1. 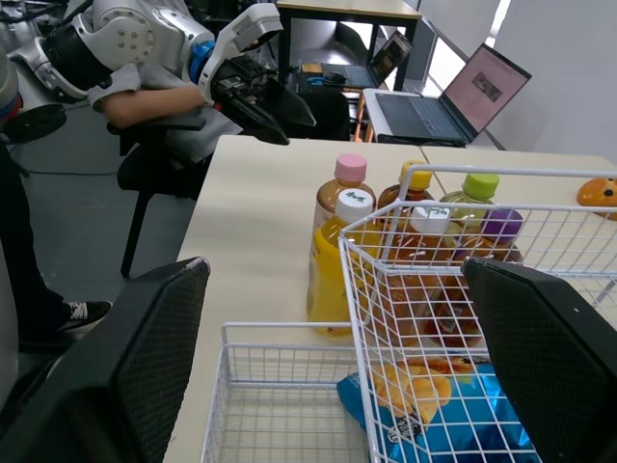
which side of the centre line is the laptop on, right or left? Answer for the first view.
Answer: right
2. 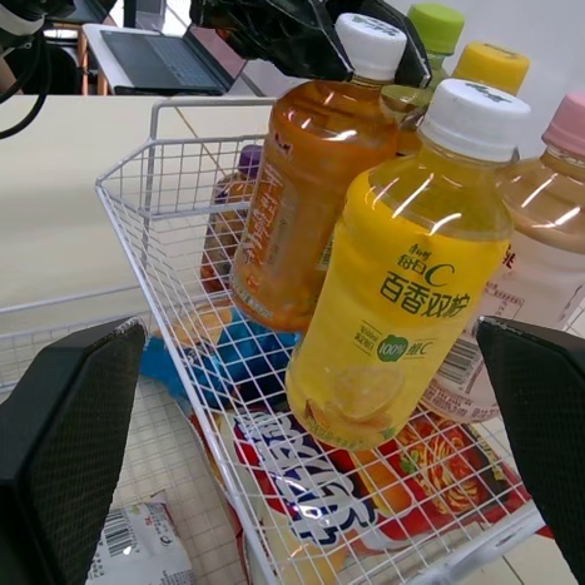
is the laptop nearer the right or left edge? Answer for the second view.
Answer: left
